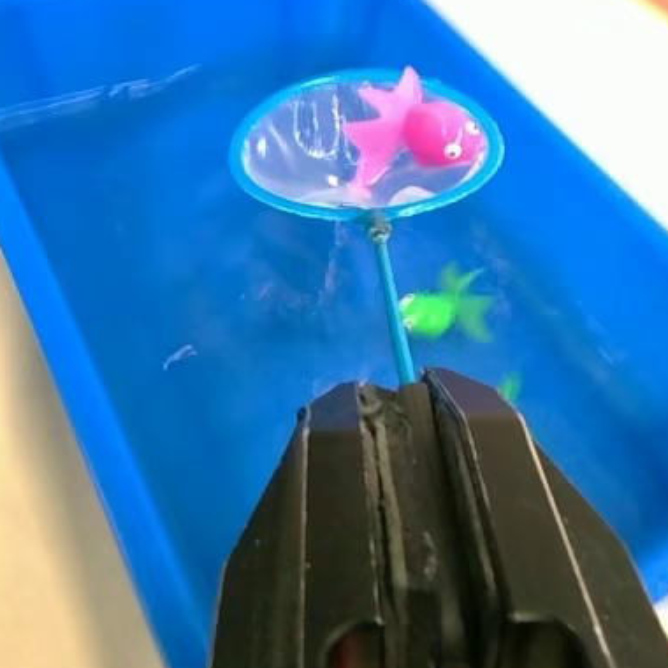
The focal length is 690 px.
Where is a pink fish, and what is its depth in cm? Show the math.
Position in the image: (440, 132)
Endpoints: (347, 137), (462, 109)
Span in the image = √((462 − 347)² + (137 − 109)²) = 118 px
Physical span ≈ 3.6 cm
Distance from the camera = focal length × physical span ÷ span in the image = 690 × 3.6 ÷ 118 = 21.1 cm
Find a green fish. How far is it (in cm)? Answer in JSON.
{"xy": [429, 312], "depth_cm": 25.1}
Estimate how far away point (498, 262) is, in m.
0.268
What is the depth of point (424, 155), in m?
0.203
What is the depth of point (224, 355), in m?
0.237
